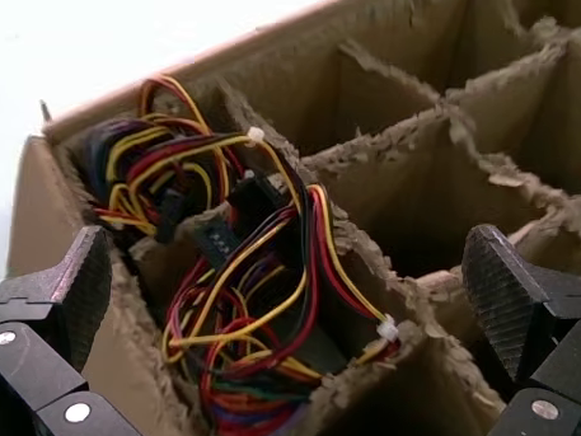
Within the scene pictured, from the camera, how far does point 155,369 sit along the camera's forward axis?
7.90 inches

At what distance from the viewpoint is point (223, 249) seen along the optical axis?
24.8 cm

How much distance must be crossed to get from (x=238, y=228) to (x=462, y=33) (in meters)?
0.23

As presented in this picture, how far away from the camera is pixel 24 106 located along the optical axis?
2.281 ft

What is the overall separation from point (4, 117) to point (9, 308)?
670 millimetres

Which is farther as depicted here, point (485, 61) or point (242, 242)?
point (485, 61)

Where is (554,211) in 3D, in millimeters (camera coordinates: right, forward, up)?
(120, 261, 3)

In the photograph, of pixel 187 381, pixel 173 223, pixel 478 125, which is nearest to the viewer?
pixel 187 381

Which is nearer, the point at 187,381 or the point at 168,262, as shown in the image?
the point at 187,381

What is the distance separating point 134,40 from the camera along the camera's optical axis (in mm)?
764

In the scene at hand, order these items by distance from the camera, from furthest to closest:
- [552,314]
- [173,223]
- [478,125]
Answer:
[478,125] > [173,223] > [552,314]

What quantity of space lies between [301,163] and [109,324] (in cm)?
11.9

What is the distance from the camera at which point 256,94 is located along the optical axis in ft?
1.07

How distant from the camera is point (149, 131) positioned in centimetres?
27.0

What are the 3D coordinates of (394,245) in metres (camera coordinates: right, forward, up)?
(0.064, 0.349, -0.017)

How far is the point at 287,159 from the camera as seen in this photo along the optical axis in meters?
0.27

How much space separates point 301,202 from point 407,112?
0.339ft

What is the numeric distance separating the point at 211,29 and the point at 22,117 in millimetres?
283

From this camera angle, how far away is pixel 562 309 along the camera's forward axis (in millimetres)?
112

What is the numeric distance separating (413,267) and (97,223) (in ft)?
0.67

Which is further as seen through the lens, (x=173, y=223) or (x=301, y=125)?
(x=301, y=125)

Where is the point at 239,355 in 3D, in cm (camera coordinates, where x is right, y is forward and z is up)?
(-2.1, 22.2, -5.5)

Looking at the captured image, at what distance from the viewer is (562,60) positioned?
0.33m
